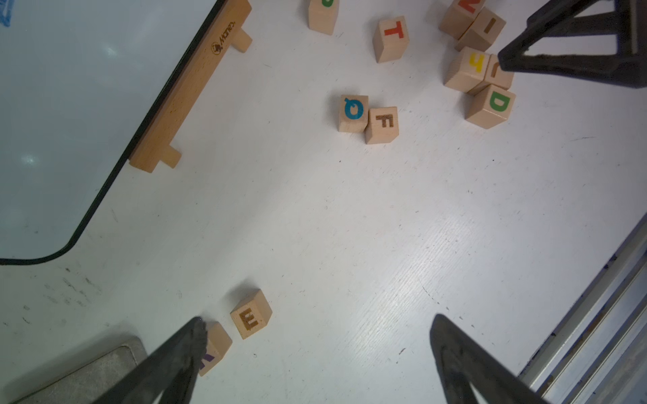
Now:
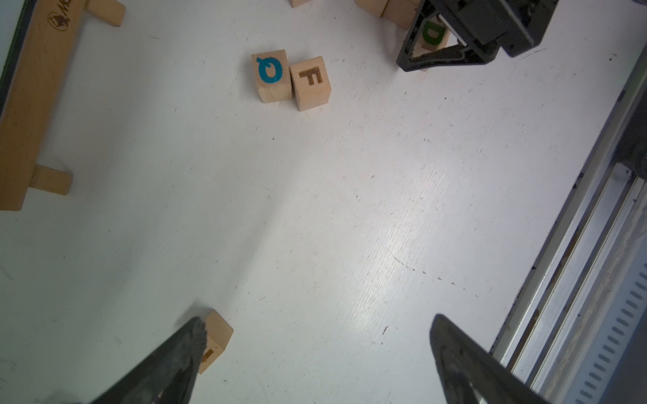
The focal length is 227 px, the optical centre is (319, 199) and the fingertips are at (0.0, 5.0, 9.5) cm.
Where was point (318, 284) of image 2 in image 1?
[351, 293]
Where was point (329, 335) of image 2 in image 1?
[351, 341]
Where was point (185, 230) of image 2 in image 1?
[253, 218]
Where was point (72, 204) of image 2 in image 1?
[176, 176]
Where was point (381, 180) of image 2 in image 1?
[423, 216]
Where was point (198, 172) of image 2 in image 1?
[275, 174]
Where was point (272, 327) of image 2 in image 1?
[304, 319]
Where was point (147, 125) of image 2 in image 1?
[245, 129]
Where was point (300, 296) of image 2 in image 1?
[334, 298]
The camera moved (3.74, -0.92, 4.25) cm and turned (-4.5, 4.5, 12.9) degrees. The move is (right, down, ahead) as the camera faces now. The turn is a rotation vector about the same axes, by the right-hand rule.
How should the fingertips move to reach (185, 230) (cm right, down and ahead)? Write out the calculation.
Same point in image 1: (253, 218)
Lens distortion: small
Without the rotation = (253, 218) rotated by (4.5, -4.5, -12.9) degrees = (238, 217)
Parallax in x = 238 − 185 = 53 px
Pixels from centre = 238 − 319 = -81 px
Depth = (focal length × move right − pixels from centre × move ahead) / parallax = (227 × 3.74 − (-81) × 4.25) / 53 = (848.98 − (-344.25)) / 53 = 1193.23 / 53 = 22.5 cm
Right of the camera = (x − centre x) × depth / focal length = (185 − 319) × 22.5 / 227 = -13.3 cm
Down from the camera = (y − centre y) × depth / focal length = (230 − 199) × 22.5 / 227 = 3.1 cm
Offset = (right, down, depth) − fingertips = (-13.3, 3.1, 22.5) − (0.0, 5.0, 9.5) = (-13.3, -1.9, 13.0) cm
Is that point where the fingertips would close? no
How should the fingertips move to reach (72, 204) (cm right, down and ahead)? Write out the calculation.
Same point in image 1: (176, 176)
Lens distortion: small
Without the rotation = (176, 176) rotated by (4.5, -4.5, -12.9) degrees = (145, 193)
Parallax in x = 145 − 72 = 73 px
Pixels from centre = 145 − 319 = -174 px
Depth = (focal length × move right − pixels from centre × move ahead) / parallax = (227 × 3.74 − (-174) × 4.25) / 73 = (848.98 − (-739.5)) / 73 = 1588.48 / 73 = 21.8 cm
Right of the camera = (x − centre x) × depth / focal length = (72 − 319) × 21.8 / 227 = -23.7 cm
Down from the camera = (y − centre y) × depth / focal length = (204 − 199) × 21.8 / 227 = 0.5 cm
Offset = (right, down, depth) − fingertips = (-23.7, 0.5, 21.8) − (0.0, 5.0, 9.5) = (-23.7, -4.5, 12.3) cm
Is that point where the fingertips would close? no
